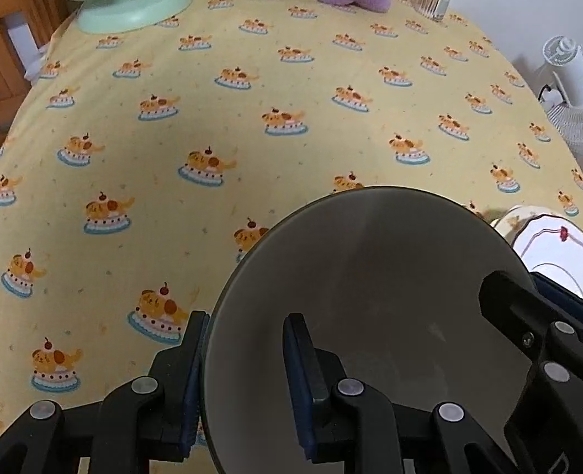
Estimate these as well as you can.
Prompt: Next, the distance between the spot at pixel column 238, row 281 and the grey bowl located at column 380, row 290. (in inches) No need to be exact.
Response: 3

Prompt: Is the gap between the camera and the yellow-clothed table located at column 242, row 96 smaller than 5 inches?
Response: no

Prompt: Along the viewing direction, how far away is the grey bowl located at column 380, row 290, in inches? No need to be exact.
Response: 5

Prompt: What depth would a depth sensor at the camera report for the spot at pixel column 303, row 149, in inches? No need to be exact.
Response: 11

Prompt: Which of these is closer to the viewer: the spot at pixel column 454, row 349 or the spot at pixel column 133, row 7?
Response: spot at pixel column 454, row 349

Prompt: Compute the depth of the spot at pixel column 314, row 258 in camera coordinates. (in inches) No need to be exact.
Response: 5

